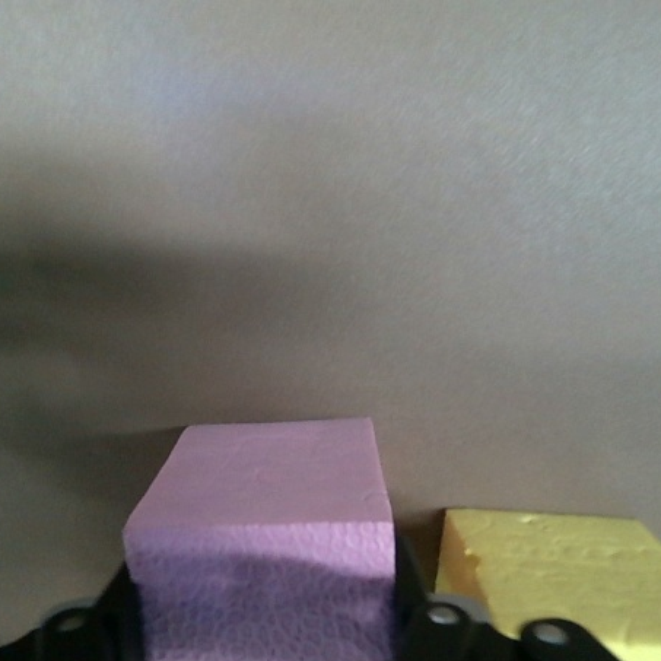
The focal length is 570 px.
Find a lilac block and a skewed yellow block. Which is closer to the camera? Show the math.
Lilac block: at (260, 540), depth: about 12.4 cm
Skewed yellow block: at (588, 569), depth: about 16.0 cm
Compare the depths: 12.4 < 16.0
Closer to the camera: lilac block
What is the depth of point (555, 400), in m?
0.177
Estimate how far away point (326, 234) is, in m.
0.168
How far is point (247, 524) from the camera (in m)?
0.124
